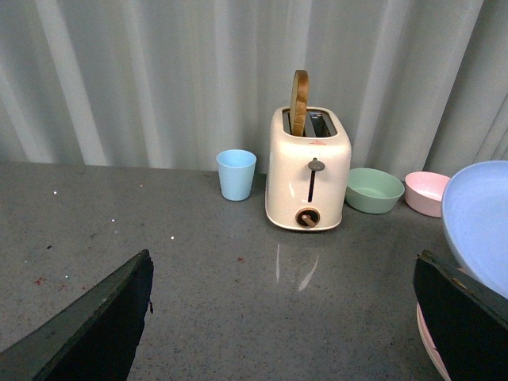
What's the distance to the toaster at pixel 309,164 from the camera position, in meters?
0.467m

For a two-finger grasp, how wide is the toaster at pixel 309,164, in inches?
5.0in

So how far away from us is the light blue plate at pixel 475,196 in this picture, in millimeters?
339mm

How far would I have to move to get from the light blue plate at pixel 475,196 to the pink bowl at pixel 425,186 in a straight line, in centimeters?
39.1cm

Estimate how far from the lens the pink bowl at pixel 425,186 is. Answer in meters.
0.701m

